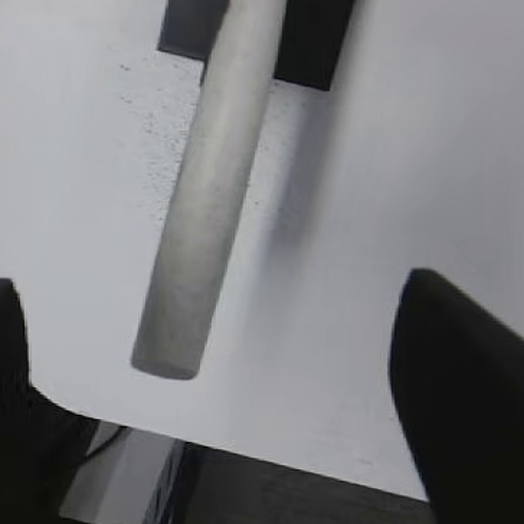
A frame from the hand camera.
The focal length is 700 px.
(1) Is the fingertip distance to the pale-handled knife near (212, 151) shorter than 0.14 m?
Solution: Yes.
